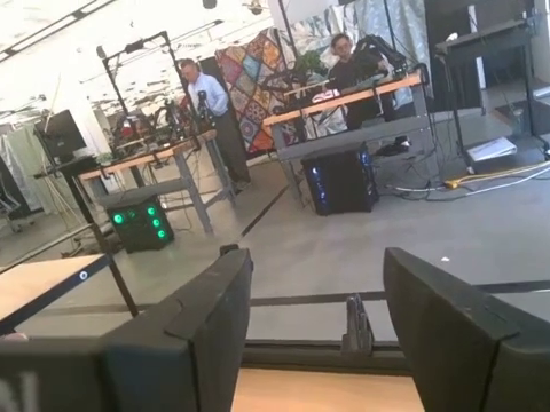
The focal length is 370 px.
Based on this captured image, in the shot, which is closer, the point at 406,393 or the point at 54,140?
the point at 406,393

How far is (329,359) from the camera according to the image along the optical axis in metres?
0.339

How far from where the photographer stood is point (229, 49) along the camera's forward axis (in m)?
3.517

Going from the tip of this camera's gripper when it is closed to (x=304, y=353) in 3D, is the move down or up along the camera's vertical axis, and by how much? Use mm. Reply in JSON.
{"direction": "down", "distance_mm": 122}

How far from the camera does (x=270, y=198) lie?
3859 millimetres

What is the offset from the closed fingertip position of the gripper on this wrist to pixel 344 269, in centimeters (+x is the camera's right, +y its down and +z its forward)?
(39.3, 35.3, 206.1)

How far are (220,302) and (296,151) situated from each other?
3095 mm

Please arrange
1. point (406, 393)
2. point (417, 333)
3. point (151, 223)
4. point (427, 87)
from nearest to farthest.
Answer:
point (417, 333) → point (406, 393) → point (427, 87) → point (151, 223)

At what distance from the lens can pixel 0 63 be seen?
352.8 cm

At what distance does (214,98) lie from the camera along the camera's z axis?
367.9 centimetres

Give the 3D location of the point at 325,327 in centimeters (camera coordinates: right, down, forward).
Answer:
(24.2, 57.6, 175.6)

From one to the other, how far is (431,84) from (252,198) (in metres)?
2.064

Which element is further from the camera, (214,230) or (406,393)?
(214,230)

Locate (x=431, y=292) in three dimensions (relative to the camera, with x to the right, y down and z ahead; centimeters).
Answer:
(3.3, 1.8, 7.8)

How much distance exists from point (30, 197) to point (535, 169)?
4616mm

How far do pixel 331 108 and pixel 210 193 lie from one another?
159.4 centimetres

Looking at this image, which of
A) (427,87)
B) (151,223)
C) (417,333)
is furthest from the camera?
(151,223)

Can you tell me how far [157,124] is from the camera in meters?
3.634

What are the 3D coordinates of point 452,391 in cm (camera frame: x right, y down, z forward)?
(3.5, 3.7, 7.2)

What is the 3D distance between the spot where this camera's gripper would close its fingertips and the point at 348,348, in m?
0.253

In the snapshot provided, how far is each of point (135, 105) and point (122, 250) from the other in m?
1.429

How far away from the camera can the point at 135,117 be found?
364.8 centimetres

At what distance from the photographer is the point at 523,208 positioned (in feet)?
6.911

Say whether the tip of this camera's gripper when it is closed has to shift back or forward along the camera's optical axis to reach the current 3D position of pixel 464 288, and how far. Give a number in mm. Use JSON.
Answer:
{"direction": "back", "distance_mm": 32}

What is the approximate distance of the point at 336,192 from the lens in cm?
290.4

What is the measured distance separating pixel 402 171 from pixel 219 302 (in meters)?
3.182
